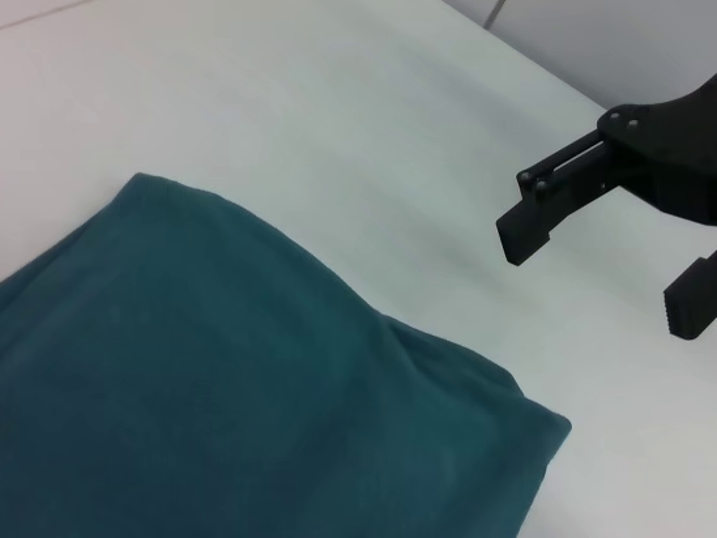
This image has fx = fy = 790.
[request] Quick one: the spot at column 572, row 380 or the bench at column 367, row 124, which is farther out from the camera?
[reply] the bench at column 367, row 124
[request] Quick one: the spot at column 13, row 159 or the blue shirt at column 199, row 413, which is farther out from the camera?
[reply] the spot at column 13, row 159
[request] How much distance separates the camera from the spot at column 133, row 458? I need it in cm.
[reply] 30.2 cm
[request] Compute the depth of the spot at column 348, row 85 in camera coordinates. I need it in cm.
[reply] 55.8 cm
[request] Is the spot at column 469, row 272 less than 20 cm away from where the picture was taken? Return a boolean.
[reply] false
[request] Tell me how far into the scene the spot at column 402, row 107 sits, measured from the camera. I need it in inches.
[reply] 22.4 in
